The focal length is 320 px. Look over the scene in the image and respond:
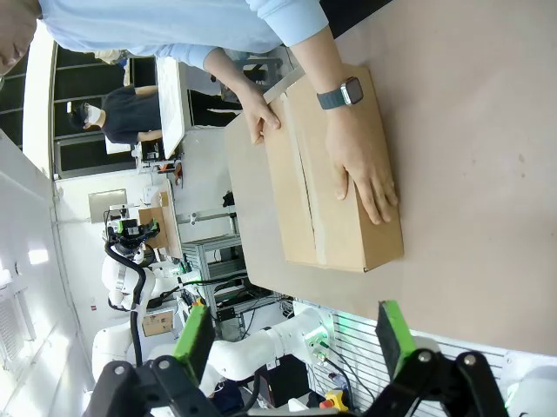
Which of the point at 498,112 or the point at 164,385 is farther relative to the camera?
the point at 498,112

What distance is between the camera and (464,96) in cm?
37.1

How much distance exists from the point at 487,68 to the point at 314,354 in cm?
68.6

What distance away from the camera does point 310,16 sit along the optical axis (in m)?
0.359

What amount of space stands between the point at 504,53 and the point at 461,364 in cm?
41.9

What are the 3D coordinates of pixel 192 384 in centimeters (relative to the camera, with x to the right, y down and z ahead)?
(-2.5, 5.1, 8.6)

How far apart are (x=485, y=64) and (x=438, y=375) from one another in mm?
427

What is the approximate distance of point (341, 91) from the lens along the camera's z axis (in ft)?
1.315

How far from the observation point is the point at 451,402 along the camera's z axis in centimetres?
8.2

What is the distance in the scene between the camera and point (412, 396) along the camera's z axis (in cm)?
7.5

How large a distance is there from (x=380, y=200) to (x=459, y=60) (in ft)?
0.803

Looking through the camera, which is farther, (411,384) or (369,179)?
(369,179)

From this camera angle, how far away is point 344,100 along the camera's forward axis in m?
0.407

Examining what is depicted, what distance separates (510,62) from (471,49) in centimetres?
6.4

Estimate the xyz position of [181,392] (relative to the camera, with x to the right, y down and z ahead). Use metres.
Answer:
(-0.027, 0.052, 0.083)

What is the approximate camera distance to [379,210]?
0.468 meters

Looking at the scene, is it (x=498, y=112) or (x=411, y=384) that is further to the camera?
(x=498, y=112)

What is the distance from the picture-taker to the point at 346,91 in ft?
1.307

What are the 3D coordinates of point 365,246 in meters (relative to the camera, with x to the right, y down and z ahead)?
(0.140, 0.042, 0.466)

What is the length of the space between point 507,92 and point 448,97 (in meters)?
0.095

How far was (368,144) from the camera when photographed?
0.432 metres
